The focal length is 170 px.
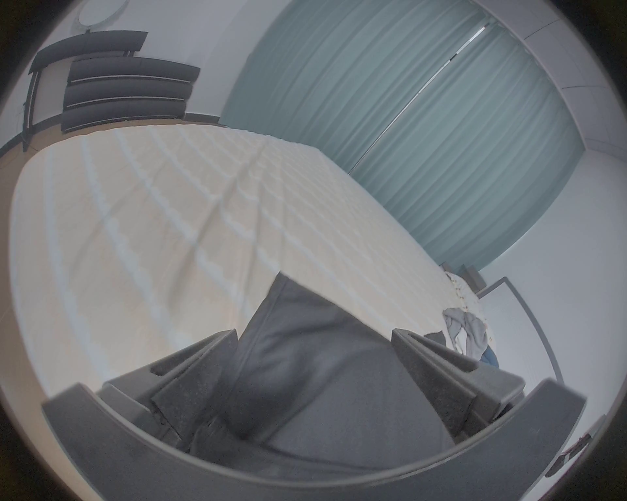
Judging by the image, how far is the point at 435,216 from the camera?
1298 millimetres

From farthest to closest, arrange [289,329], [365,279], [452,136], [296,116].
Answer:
[296,116] → [452,136] → [365,279] → [289,329]

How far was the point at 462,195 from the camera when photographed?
3.700 ft

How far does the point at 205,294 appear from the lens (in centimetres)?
15.7

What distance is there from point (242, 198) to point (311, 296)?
0.21 m

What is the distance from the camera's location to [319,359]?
0.18 m

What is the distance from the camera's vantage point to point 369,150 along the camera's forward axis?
1.25 metres

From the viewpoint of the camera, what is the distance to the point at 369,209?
81.9cm

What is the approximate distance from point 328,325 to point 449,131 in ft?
5.54

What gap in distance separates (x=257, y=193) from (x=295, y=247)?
5.46 inches

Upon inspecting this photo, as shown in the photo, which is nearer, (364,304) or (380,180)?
(364,304)

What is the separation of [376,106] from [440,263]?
62.18 inches

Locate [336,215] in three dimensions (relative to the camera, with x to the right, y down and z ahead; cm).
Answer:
(7.0, -10.4, 48.9)

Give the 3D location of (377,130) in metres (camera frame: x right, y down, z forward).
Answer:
(0.531, -0.990, 1.159)

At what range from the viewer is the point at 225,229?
0.23 meters

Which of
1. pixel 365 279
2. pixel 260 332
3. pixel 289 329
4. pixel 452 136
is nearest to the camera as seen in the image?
pixel 260 332

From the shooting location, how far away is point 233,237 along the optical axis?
0.23m

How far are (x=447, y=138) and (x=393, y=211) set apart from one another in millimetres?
794

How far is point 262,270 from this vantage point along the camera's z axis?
0.22 m

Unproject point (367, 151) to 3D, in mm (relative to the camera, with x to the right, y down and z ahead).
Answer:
(461, -834, 1261)

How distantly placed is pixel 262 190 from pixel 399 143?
1.37m

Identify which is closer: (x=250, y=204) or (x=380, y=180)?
(x=250, y=204)

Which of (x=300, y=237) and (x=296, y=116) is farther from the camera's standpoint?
(x=296, y=116)
